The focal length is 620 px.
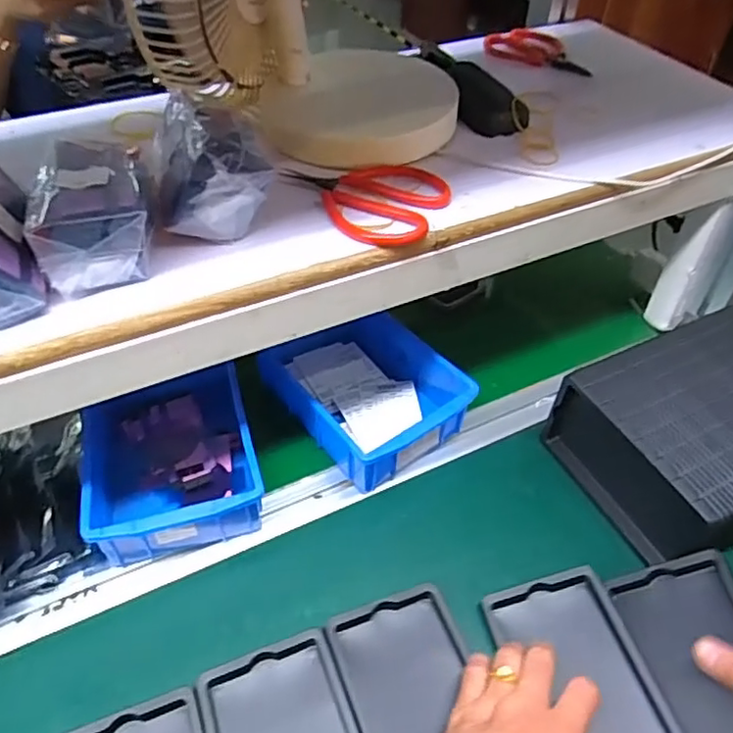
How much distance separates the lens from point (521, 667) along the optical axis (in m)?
0.405

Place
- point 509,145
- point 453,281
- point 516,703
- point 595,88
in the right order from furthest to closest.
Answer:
point 595,88, point 509,145, point 453,281, point 516,703

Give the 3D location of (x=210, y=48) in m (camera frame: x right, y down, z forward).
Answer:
(-0.115, -0.235, 0.454)

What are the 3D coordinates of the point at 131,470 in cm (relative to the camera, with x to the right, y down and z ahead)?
(-20.7, 9.2, 54.3)

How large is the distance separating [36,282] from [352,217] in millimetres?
206

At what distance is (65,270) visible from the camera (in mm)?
348

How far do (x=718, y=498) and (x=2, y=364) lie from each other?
0.476 metres

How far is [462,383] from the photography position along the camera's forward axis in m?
0.559

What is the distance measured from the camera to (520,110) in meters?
0.521

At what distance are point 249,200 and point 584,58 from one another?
0.458 meters

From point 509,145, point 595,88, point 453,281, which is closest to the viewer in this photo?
point 453,281

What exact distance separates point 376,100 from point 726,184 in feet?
1.082

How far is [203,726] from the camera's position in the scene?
0.405 meters

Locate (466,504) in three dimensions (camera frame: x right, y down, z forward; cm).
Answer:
(8.8, 12.1, 54.1)

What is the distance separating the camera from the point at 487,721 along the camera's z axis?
37.6cm

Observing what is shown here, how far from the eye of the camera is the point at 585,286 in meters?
0.989

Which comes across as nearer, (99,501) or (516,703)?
(516,703)

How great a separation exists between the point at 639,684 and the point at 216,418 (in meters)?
0.407

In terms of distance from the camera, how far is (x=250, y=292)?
0.386m

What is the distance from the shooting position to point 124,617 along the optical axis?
0.469 m

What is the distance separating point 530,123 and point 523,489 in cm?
32.3

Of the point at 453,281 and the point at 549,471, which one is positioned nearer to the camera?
the point at 453,281

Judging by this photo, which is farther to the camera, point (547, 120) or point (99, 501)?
point (547, 120)
